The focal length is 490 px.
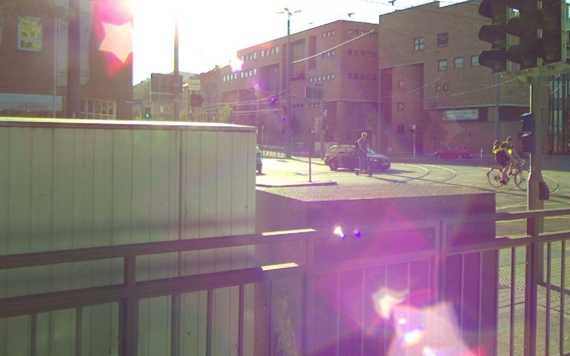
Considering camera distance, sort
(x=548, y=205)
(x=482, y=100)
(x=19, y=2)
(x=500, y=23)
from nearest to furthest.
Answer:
(x=500, y=23)
(x=548, y=205)
(x=19, y=2)
(x=482, y=100)

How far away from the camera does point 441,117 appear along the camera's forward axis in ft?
203

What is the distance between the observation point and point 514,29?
491 centimetres

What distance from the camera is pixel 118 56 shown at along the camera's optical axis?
27031mm

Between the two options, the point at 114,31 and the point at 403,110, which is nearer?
the point at 114,31

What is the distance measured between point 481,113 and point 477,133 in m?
9.40

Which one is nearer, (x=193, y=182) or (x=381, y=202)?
(x=381, y=202)

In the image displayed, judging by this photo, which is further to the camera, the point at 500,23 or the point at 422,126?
the point at 422,126

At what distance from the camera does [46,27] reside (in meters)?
25.3

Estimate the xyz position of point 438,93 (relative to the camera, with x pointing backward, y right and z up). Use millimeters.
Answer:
(-67581, 21632, 11431)

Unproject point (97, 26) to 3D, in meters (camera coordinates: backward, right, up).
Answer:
(-26.40, -10.26, 8.01)

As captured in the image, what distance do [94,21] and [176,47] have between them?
21.6ft

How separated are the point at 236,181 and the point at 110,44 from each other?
1383 cm

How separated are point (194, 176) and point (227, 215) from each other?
11952mm

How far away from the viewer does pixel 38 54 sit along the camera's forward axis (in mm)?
25244

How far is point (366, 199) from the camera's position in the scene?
12802 millimetres

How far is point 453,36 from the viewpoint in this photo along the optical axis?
6524 cm

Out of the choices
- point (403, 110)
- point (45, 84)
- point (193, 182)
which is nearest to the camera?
point (193, 182)

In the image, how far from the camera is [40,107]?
2567cm

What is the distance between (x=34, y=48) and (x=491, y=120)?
177 feet

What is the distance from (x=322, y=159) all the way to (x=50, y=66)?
15.9m

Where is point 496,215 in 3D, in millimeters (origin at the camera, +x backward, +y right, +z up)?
(-10298, 4460, -759)

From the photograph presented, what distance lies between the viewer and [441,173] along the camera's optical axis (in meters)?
22.7
